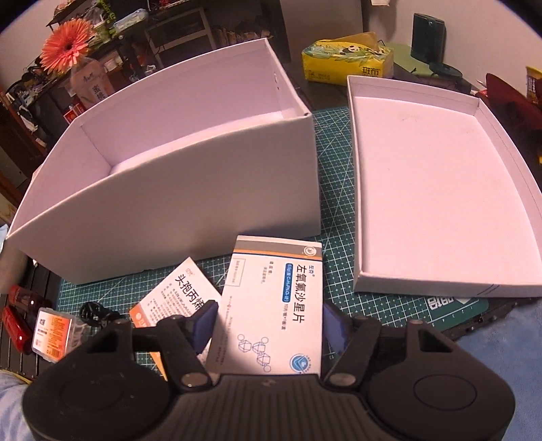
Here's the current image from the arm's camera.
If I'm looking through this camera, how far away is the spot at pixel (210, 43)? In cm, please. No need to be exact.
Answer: About 136 centimeters
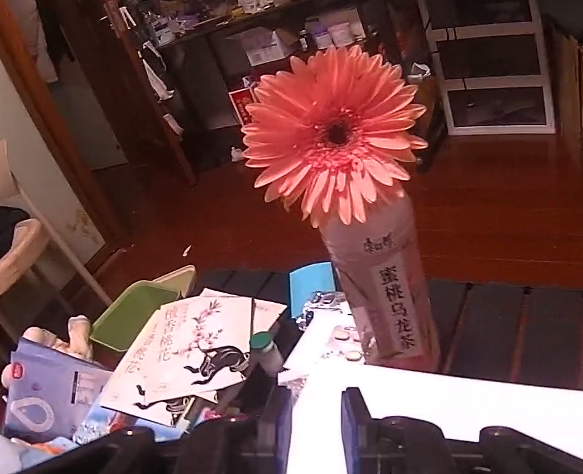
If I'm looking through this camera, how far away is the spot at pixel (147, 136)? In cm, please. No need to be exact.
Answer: About 260 centimeters
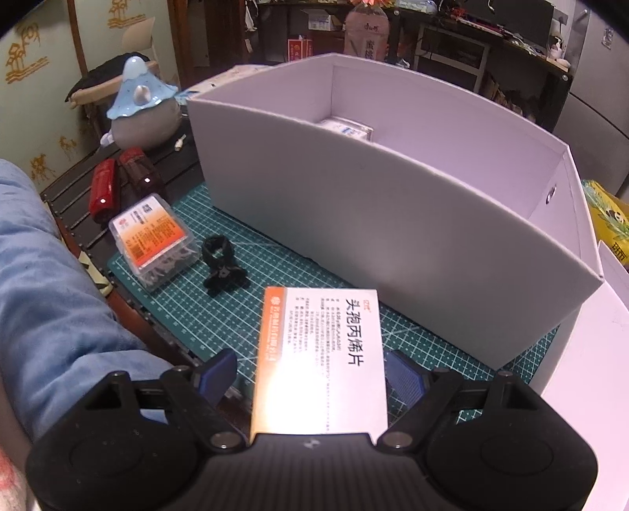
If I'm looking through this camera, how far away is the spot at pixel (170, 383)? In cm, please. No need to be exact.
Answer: About 8 centimeters
